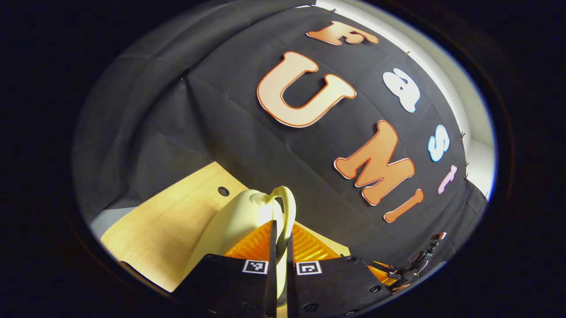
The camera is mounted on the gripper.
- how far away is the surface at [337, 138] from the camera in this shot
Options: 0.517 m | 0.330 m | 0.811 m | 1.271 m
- 0.517 m
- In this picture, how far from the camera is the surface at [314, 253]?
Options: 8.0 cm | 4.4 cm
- 8.0 cm
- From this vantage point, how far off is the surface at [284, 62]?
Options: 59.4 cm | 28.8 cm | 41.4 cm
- 41.4 cm
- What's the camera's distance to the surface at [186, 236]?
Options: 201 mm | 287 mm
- 287 mm
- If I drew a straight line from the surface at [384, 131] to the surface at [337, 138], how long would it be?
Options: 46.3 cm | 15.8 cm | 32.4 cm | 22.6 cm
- 22.6 cm
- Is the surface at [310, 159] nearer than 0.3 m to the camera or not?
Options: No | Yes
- No
